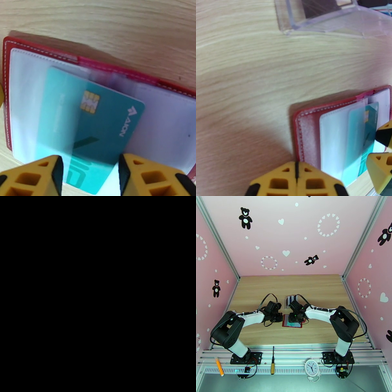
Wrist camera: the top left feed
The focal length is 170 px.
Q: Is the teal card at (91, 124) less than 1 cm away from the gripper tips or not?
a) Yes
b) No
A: b
